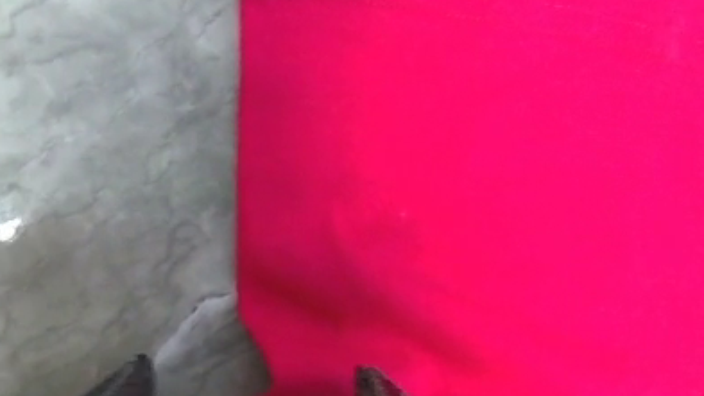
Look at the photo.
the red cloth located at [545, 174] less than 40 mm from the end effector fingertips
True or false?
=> false
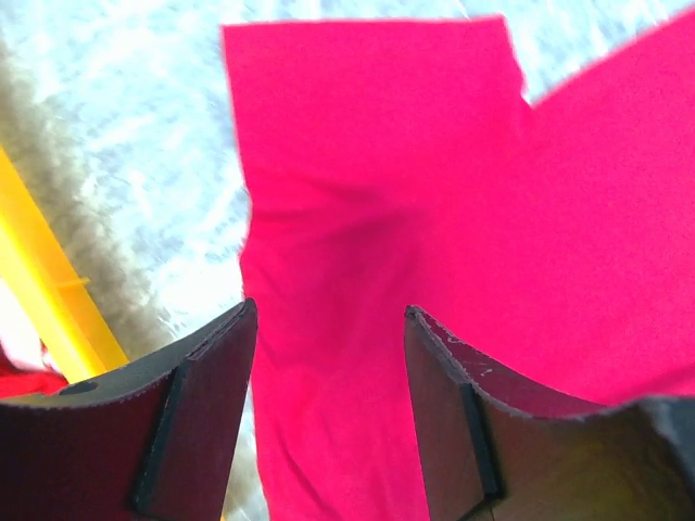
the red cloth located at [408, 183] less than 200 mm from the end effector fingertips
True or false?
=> true
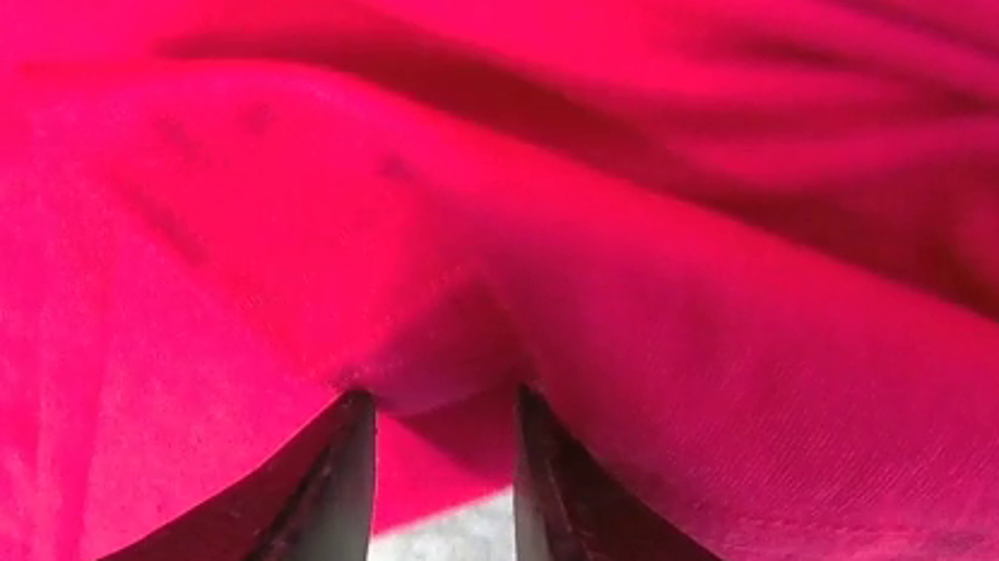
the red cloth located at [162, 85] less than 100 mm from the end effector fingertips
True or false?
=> true
